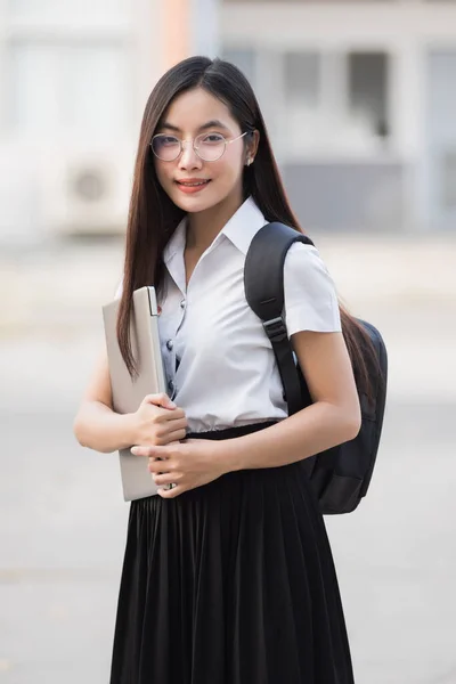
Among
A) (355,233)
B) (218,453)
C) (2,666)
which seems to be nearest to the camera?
(218,453)

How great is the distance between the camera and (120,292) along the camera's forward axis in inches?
150

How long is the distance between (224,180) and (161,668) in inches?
34.6

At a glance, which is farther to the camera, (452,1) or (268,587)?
(452,1)

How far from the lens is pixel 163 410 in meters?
3.50

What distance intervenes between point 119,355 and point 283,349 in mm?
341

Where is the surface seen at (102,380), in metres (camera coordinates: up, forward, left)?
(-0.07, 3.91, 0.24)

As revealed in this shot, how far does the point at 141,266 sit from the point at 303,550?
600 mm

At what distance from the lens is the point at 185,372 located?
365 centimetres

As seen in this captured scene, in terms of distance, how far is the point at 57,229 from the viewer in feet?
80.1

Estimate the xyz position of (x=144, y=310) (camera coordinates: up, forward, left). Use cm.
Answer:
(5, 357, 15)

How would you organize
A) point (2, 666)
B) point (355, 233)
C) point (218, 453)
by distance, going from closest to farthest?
point (218, 453) → point (2, 666) → point (355, 233)

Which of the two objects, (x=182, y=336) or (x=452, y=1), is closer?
(x=182, y=336)

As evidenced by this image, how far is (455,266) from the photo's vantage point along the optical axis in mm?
22563

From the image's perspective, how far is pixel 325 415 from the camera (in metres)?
3.57

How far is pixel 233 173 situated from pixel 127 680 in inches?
38.0

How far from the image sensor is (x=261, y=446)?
3.53 meters

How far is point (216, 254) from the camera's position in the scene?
12.2 ft

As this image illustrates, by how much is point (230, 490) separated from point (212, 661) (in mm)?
305

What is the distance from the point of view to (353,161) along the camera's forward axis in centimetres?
3142

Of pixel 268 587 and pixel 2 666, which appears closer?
pixel 268 587

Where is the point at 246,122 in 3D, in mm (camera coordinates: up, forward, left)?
(396, 3707, -34)

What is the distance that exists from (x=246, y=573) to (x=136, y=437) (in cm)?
32
